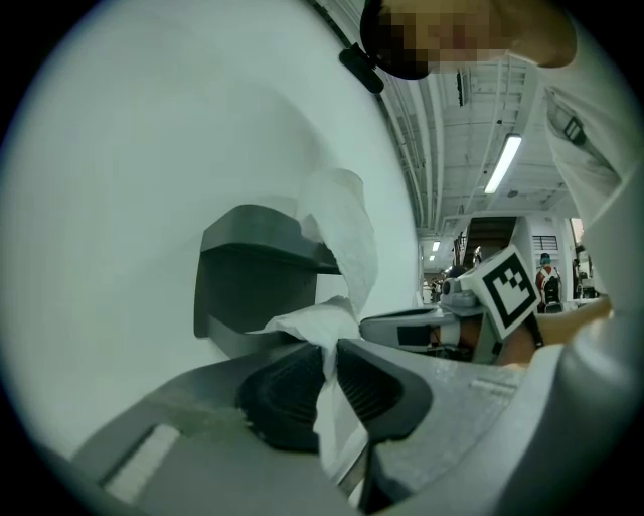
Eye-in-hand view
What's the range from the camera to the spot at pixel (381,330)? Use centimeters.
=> Roughly 14.7 cm.
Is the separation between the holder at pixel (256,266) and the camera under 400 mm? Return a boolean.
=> True
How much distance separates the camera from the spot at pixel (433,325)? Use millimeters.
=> The depth is 120 mm.
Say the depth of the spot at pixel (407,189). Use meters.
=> Approximately 1.804 m.
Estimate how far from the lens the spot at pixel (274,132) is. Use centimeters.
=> Looks like 17.6 cm.
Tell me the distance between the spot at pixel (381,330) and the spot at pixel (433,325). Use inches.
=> That's roughly 2.0 in.
